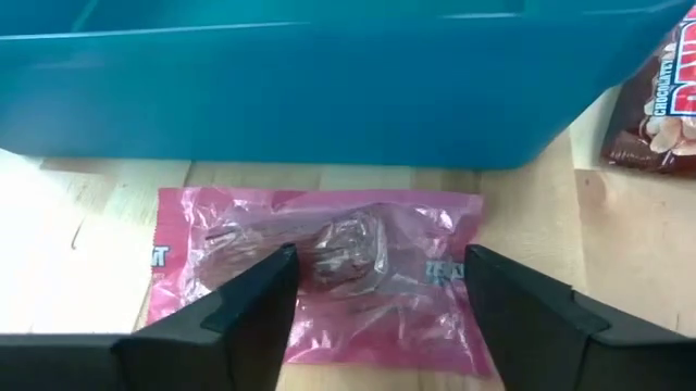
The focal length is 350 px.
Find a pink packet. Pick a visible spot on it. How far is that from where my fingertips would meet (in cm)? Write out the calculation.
Where the fingertips would meet: at (383, 260), depth ≈ 11.0 cm
Pink packet: at (385, 316), depth ≈ 10.1 cm
Forward = object depth - fingertip depth = 10.1 - 11.0 = -0.9 cm
Right of the fingertips ≈ 0.0 cm
Down from the fingertips ≈ 1.5 cm
Distance = √(forward² + right² + down²) = √((-0.9)² + 0.0² + 1.5²) = 1.7 cm
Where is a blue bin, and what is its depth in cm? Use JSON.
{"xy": [446, 83], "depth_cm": 8.6}
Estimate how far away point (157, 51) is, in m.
0.08
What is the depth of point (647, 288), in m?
0.10
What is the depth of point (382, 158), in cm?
12.3
